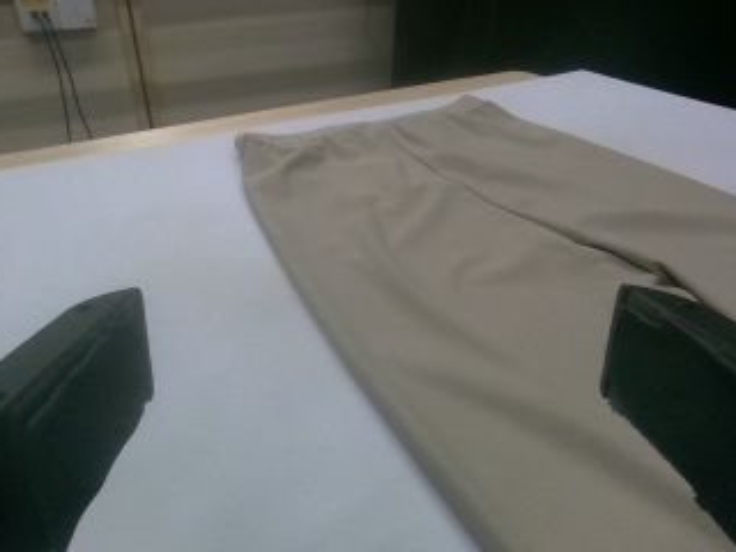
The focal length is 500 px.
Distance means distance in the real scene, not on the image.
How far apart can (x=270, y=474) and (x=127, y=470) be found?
5.1 cm

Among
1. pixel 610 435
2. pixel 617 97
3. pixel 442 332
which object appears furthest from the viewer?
pixel 617 97

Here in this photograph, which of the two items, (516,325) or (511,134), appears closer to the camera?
(516,325)

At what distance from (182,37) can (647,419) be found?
5.296 ft

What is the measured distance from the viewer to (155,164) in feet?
1.230

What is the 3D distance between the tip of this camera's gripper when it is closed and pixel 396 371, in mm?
113

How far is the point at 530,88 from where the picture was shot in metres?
0.595

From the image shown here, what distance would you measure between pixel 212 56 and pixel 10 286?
143.9 cm

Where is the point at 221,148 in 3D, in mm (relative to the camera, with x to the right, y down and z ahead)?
(-122, -106, 407)

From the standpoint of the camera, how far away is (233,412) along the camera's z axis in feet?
0.642

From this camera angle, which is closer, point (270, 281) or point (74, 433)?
point (74, 433)

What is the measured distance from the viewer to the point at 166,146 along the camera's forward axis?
40.4 centimetres

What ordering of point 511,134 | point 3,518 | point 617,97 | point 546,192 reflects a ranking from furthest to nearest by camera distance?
point 617,97
point 511,134
point 546,192
point 3,518

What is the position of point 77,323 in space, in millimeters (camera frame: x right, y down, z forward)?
(-46, 8, 76)

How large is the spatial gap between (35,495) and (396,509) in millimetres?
135

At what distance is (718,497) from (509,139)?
16.44 inches

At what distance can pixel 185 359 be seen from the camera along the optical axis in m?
0.216

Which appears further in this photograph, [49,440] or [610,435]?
[610,435]

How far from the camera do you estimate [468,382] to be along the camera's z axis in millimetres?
220

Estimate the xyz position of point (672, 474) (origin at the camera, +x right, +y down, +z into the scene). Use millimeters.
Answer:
(112, 74, 193)

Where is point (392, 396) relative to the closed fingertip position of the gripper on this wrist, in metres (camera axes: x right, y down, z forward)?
(0.010, 0.043, 0.096)

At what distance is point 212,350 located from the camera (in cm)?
22.2

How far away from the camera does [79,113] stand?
131.0 cm

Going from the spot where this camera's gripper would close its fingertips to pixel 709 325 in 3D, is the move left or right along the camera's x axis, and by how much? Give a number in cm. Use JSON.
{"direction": "right", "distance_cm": 5.1}

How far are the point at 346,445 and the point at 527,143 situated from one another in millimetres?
348

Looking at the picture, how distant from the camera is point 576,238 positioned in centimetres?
32.1

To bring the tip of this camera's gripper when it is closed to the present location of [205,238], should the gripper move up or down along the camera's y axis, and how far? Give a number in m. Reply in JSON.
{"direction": "up", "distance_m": 0.030}
